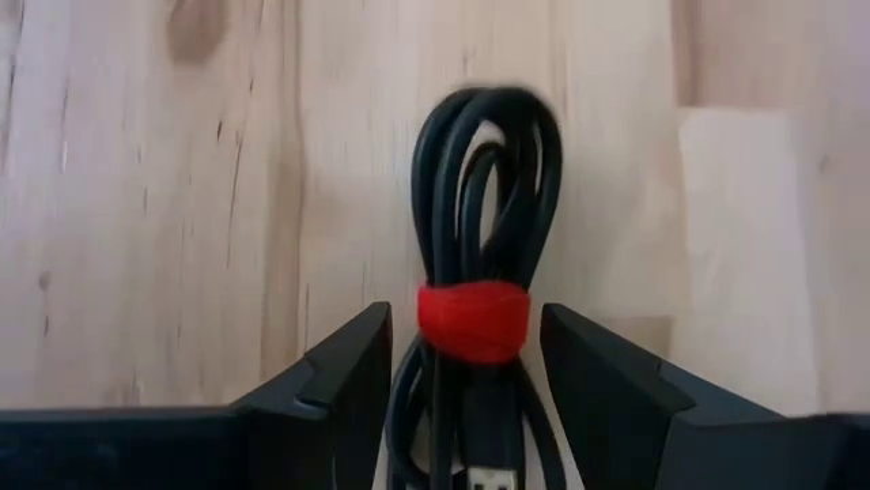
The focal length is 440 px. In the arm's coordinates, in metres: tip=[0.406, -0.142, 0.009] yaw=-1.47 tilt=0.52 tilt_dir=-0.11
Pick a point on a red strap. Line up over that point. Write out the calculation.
Red strap: pixel (472, 313)
Spot straight below the gripper: (479, 325)
Gap right in the image ≈ -0.006 m
Gap up in the image ≈ 0.003 m
Image right, in the arm's axes = (cos(yaw), sin(yaw)) = (cos(-1.47), sin(-1.47)) = (0.101, -0.995)
Image up, in the arm's axes = (-sin(yaw), cos(yaw)) = (0.995, 0.101)
Move = gap right × image right + gap up × image up = -0.006 × (0.101, -0.995) + 0.003 × (0.995, 0.101) = (0.002, 0.006) m
Target = tip + move = (0.406, -0.142) + (0.002, 0.006) = (0.408, -0.136) m
Distance to move = √(0.002² + 0.006²) = 0.006 m
Lined up to begin with (within 0.02 m)? 0.006 < 0.02, so yes
